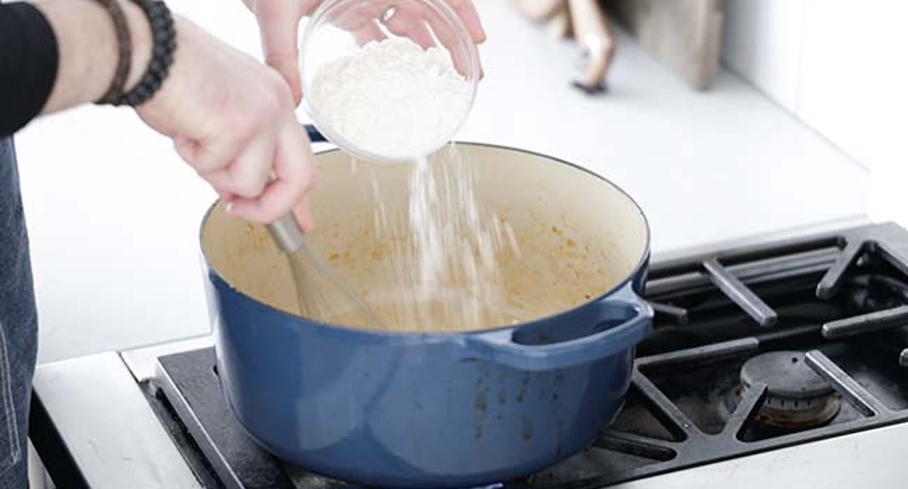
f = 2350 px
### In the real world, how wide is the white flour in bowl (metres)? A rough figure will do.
approximately 0.1 m

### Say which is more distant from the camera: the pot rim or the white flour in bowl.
the white flour in bowl

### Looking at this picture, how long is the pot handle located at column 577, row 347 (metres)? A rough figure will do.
approximately 0.1 m

